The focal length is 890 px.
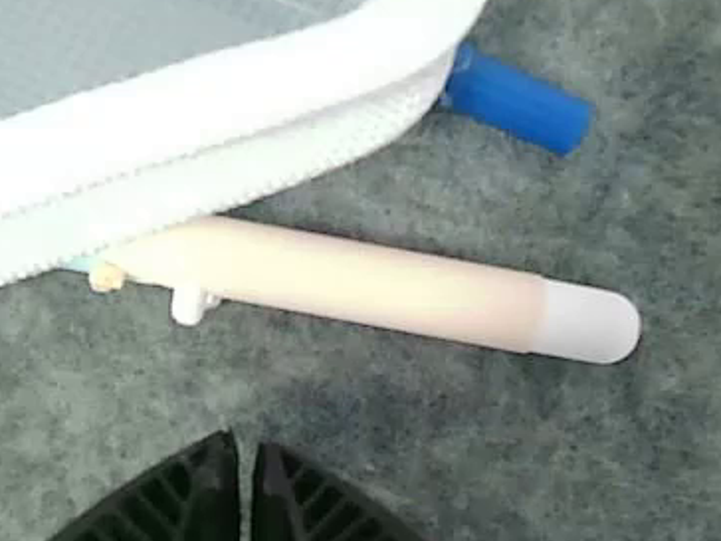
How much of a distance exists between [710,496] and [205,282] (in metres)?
0.086

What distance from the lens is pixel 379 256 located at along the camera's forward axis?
0.136 m

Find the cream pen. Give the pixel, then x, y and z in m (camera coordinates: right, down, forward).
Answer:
(375, 290), at (0.002, 0.003, 0.134)

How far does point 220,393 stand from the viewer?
0.137m

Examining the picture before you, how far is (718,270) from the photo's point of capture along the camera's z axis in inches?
5.84

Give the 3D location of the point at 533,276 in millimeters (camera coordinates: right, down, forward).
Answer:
(26, 1, 138)

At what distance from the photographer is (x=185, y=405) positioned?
136mm

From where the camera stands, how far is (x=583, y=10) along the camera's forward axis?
6.10 inches

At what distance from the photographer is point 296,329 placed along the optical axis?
0.140m

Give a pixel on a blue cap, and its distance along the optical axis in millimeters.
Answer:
(517,104), 145 millimeters

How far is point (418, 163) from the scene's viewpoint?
0.481ft

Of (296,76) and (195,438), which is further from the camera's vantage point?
(195,438)

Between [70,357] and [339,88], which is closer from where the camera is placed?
[339,88]

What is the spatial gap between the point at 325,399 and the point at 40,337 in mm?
45

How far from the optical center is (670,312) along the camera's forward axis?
0.480 ft

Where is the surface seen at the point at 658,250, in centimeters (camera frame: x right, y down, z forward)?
(4.8, -0.3, 14.8)

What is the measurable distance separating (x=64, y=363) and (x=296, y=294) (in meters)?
0.038

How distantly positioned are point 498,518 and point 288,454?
0.038 metres

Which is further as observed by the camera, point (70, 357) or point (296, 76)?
point (70, 357)
